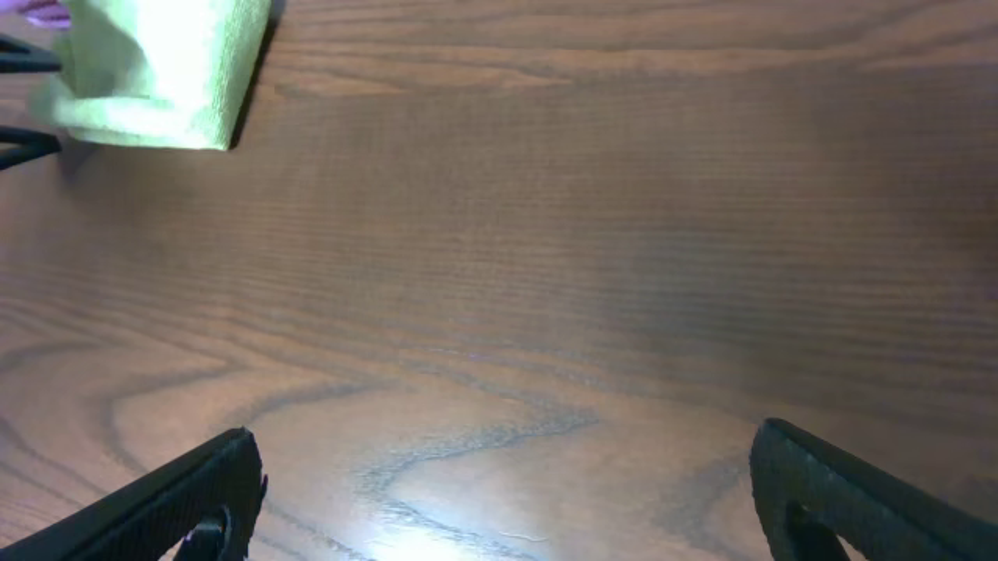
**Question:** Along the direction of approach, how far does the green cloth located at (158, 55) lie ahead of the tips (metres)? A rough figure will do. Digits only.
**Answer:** 0.30

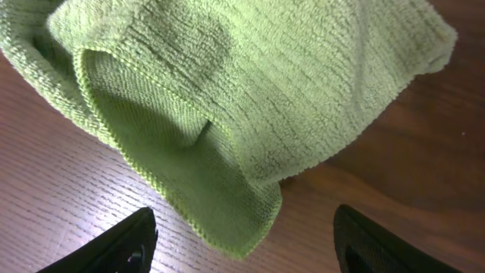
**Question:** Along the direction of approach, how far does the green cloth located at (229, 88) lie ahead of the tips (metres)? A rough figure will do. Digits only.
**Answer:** 0.04

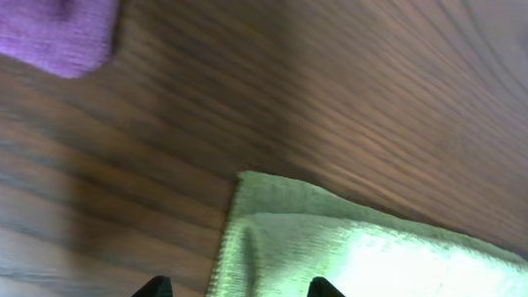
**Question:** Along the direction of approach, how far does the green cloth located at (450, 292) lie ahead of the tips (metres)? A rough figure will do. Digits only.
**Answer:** 0.08

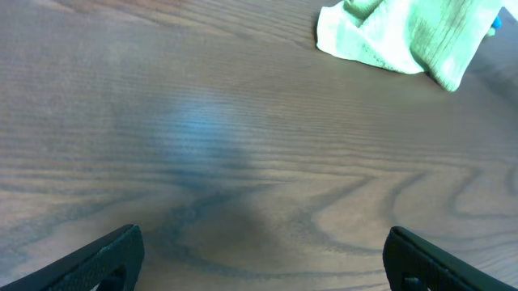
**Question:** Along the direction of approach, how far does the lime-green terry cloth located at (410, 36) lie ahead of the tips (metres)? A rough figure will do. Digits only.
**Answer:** 0.37

